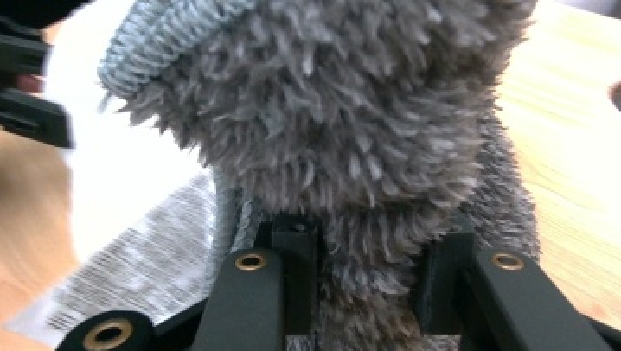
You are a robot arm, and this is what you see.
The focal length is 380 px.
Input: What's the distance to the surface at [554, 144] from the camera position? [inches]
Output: About 9.4 inches from the camera.
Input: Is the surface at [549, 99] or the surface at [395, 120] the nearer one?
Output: The surface at [395, 120], it seems.
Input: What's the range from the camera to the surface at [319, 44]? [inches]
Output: Looks like 2.4 inches.
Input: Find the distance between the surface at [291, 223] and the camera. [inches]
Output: Somewhere near 3.1 inches.
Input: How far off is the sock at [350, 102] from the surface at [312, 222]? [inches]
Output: Around 1.1 inches, point to point.
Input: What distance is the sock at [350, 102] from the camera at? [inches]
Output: Somewhere near 2.5 inches.
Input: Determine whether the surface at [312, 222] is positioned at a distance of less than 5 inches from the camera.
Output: yes
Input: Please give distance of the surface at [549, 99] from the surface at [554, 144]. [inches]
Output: About 1.7 inches apart.
